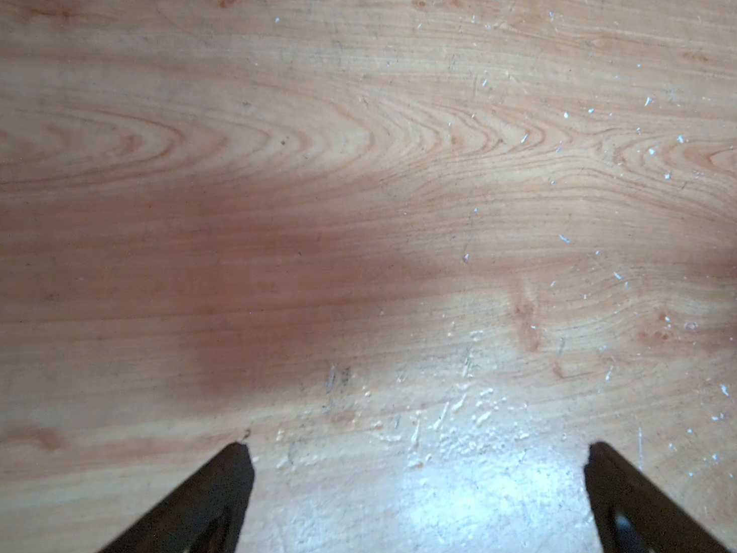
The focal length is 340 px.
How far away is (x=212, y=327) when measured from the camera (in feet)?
0.510

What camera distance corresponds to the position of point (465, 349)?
16.6 centimetres

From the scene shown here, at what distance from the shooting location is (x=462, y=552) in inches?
6.18

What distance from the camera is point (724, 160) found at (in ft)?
0.637

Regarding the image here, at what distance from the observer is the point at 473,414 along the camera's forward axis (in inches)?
6.42

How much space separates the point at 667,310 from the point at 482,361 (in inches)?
4.79

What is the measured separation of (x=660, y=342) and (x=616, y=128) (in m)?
0.123

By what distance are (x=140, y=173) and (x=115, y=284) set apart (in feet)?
0.146

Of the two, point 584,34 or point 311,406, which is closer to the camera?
point 311,406

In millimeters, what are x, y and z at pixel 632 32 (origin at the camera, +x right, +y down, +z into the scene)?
(172, -149, 195)

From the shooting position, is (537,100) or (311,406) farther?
(537,100)

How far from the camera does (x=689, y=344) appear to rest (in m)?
0.178

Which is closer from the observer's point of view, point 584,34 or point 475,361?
point 475,361

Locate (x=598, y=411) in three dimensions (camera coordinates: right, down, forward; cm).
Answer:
(12.5, 6.8, 16.9)

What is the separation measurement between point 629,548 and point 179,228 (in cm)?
18.3

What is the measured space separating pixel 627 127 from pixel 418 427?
0.207m

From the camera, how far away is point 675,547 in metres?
0.056

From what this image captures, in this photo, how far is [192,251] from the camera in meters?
0.158

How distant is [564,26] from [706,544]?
0.788 ft

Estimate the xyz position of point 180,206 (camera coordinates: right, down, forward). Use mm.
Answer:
(-80, -29, 159)

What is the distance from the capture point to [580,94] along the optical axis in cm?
18.6
